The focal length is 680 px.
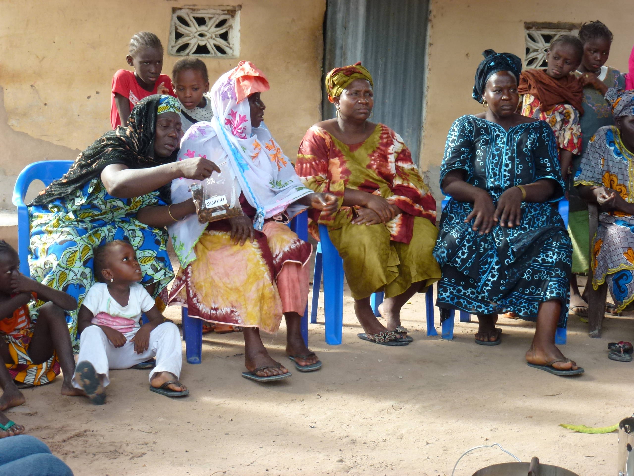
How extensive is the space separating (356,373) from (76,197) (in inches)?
72.3

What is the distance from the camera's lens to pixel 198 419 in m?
3.15

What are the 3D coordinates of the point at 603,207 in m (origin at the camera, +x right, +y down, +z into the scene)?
(1.93, -0.20, 4.56)

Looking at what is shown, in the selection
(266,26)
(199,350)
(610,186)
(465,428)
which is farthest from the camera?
(266,26)

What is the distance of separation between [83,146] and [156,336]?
3.32 meters

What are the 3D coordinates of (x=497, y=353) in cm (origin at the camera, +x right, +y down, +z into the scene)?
(111, 71, 418)

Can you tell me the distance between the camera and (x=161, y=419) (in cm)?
313

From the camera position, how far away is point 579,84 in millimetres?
5000

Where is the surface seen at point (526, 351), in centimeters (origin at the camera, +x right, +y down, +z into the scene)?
(130, 70, 420)

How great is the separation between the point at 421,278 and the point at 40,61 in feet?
13.2

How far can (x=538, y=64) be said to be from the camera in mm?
6793

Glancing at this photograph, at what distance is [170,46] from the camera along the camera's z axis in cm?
630

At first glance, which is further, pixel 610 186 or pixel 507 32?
pixel 507 32

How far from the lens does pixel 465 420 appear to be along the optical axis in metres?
3.19

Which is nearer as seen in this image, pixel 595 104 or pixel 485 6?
pixel 595 104

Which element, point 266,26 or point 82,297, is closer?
point 82,297

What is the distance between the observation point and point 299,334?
3.97 meters

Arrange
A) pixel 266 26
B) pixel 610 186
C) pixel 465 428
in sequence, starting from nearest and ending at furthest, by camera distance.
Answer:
pixel 465 428
pixel 610 186
pixel 266 26

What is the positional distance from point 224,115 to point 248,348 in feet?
4.49

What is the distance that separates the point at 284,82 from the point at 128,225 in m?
3.10

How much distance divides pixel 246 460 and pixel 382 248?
1837mm

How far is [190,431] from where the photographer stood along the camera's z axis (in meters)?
3.02

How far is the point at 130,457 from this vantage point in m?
2.77
